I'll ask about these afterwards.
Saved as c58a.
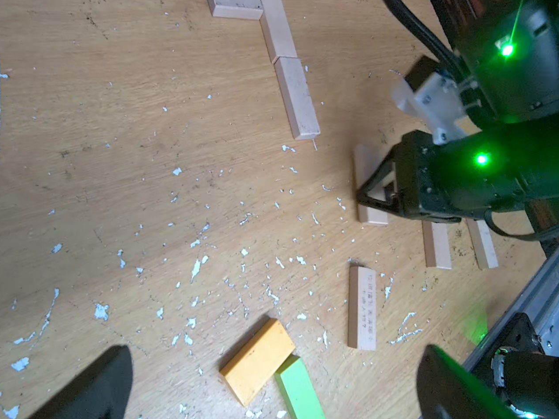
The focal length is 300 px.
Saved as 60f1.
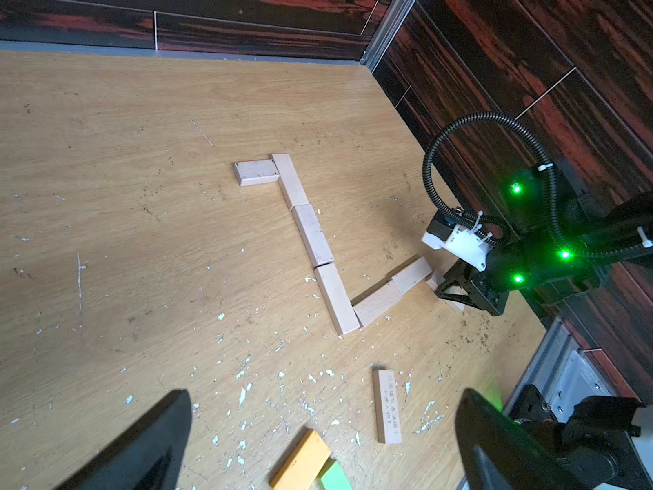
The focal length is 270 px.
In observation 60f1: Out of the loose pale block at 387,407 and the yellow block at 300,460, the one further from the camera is the loose pale block.
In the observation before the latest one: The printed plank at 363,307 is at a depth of 31.1 cm.
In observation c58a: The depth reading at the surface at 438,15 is 58.3 cm.
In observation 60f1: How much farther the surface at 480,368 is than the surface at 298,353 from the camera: 12.6 cm.
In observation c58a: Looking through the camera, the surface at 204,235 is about 25.9 cm away.
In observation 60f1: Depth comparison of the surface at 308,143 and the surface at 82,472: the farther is the surface at 308,143.
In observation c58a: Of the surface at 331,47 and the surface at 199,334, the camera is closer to the surface at 199,334.
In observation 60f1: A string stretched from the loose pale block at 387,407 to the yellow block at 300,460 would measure 12.0 cm.
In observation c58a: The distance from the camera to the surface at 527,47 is 15.3 cm.
